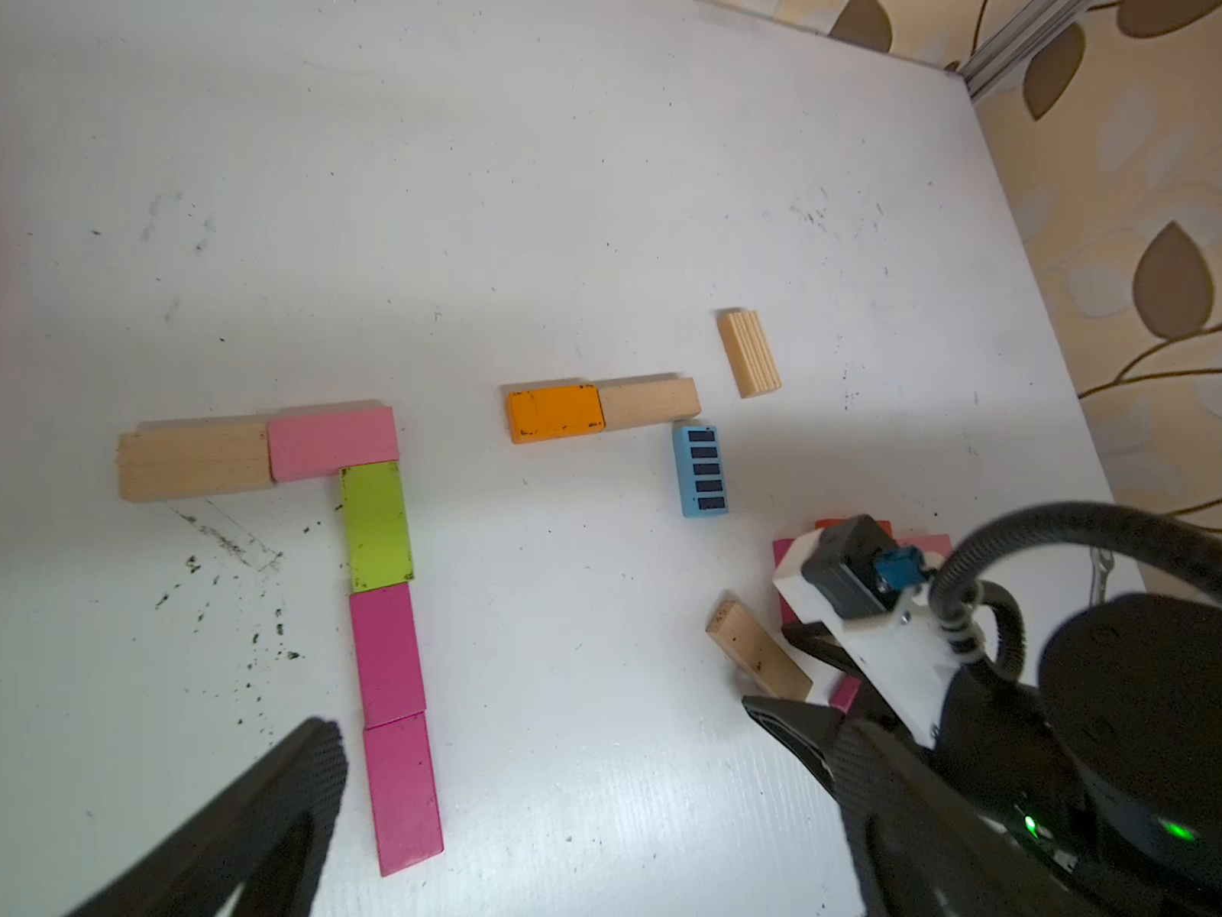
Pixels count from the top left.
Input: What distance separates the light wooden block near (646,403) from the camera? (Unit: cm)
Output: 33.7
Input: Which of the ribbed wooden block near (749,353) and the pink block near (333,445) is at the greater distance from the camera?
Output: ribbed wooden block
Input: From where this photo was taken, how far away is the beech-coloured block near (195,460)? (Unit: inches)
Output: 9.5
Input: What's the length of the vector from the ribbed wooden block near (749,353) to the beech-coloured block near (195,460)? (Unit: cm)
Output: 34.0
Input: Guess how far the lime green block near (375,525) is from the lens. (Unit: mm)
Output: 262
